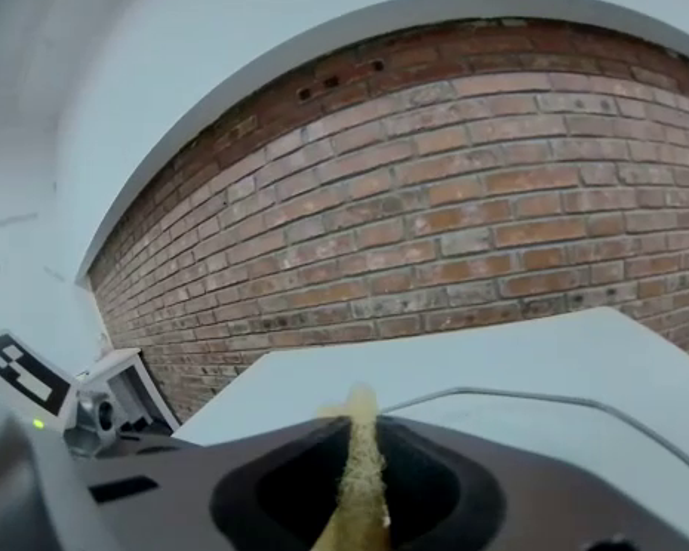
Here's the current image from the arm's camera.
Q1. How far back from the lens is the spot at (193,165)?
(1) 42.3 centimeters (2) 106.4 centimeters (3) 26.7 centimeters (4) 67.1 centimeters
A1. (4)

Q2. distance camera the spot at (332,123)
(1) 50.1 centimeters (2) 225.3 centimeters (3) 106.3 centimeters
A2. (1)

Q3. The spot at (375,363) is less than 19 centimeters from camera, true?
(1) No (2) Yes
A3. (1)

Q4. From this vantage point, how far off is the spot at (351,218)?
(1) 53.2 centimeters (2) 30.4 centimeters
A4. (1)

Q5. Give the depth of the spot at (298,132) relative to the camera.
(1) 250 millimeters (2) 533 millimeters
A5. (2)

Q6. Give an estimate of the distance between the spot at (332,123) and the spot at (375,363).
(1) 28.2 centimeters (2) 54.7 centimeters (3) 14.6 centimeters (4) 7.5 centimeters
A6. (2)

